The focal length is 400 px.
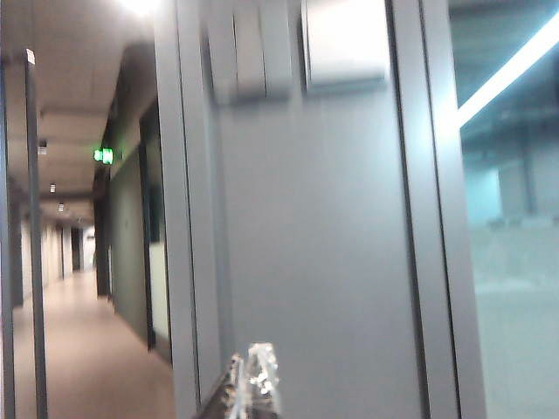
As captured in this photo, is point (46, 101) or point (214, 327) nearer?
point (214, 327)

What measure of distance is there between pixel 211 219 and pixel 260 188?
63 mm

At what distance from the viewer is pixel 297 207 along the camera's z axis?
428mm

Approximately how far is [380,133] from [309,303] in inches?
7.73

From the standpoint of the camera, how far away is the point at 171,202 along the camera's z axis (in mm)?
436

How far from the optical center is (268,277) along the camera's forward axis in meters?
0.42

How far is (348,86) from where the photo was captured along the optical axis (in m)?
0.42

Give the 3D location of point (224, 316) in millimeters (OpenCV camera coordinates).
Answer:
(-63, 114, 420)

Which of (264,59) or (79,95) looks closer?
(264,59)

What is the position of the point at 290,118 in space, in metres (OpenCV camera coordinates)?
(0.006, -0.099, 0.435)

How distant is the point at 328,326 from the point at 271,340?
0.205 feet

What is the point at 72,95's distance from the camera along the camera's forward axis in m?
3.68

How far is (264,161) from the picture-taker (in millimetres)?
434

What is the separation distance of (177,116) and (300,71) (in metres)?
0.14

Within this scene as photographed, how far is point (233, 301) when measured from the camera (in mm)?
422

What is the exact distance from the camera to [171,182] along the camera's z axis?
0.44m

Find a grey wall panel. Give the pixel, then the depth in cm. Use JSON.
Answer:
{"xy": [314, 243], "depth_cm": 42.3}

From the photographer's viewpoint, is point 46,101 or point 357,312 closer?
point 357,312
